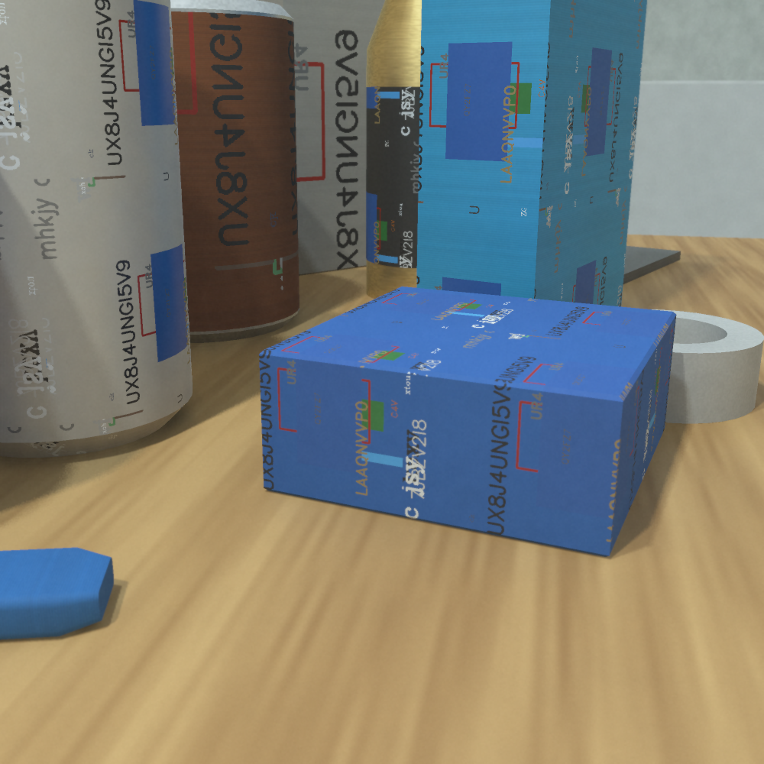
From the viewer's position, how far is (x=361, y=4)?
0.419 metres

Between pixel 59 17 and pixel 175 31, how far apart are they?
0.102 meters

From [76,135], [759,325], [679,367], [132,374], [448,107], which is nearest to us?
[76,135]

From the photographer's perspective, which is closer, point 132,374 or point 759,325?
point 132,374

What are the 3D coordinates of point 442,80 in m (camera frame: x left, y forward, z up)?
(-0.017, 0.262, 0.086)

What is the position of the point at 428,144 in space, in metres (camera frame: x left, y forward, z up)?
(-0.014, 0.269, 0.069)

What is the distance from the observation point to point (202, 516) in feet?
0.605

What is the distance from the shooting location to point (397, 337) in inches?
7.79

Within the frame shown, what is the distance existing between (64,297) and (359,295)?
20.2cm

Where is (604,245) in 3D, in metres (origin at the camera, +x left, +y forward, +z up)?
(-0.076, 0.315, 0.047)

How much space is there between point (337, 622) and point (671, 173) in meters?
1.636

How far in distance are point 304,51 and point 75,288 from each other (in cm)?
24.4

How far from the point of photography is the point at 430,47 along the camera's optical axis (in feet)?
0.856

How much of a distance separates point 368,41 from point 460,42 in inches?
7.24

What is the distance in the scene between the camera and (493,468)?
17.3 cm

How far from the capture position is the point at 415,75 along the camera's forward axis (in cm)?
34.8

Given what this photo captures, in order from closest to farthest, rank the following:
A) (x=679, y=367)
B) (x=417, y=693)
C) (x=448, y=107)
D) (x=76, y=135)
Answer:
(x=417, y=693) → (x=76, y=135) → (x=679, y=367) → (x=448, y=107)

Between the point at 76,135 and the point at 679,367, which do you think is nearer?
the point at 76,135

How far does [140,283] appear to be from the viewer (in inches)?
8.25

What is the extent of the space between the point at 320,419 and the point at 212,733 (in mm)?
75

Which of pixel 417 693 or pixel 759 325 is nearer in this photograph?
pixel 417 693

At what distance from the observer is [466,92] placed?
25.9 cm

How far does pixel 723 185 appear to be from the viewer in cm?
160.7
